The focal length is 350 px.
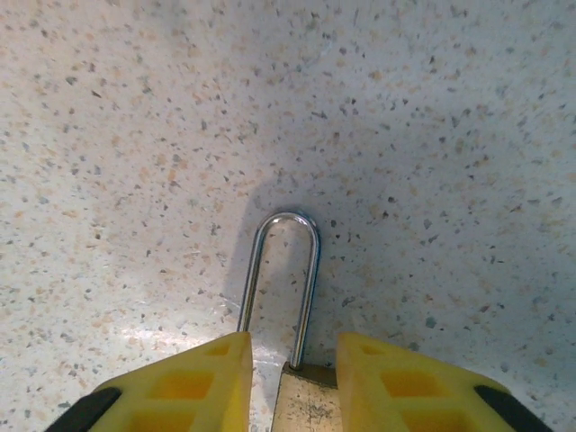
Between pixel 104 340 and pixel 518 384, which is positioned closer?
pixel 518 384

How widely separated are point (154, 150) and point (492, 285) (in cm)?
12.8

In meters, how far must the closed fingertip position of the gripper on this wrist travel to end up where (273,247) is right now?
0.042

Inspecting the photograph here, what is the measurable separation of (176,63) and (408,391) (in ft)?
0.415

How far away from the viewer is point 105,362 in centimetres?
13.9

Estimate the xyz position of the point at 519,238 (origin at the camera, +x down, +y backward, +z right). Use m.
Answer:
(0.006, -0.114, 0.075)

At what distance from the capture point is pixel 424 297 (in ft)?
0.393

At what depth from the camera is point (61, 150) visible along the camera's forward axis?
0.137 meters

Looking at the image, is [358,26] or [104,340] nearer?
[358,26]

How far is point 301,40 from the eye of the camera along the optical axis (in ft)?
0.397

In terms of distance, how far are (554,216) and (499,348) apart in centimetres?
4.7

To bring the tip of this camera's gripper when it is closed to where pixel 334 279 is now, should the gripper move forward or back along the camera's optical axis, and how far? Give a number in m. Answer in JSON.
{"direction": "forward", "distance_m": 0.031}

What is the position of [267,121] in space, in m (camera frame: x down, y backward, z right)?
(-0.035, -0.124, -0.008)

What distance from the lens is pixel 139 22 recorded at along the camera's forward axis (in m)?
0.129

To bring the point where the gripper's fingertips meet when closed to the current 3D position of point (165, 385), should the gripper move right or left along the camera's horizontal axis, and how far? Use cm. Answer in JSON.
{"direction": "left", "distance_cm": 2.7}

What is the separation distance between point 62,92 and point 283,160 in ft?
0.299

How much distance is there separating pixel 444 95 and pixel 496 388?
0.293ft

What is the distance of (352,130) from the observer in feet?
0.394

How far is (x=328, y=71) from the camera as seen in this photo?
12.0 centimetres

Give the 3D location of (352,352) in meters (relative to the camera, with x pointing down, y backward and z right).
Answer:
(0.029, -0.077, 0.014)

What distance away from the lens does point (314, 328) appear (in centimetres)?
12.6

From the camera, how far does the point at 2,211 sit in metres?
0.142

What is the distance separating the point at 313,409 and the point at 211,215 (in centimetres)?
7.5

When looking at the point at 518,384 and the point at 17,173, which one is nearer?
the point at 518,384

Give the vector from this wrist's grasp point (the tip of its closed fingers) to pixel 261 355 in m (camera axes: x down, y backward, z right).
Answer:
(0.015, -0.037, -0.012)
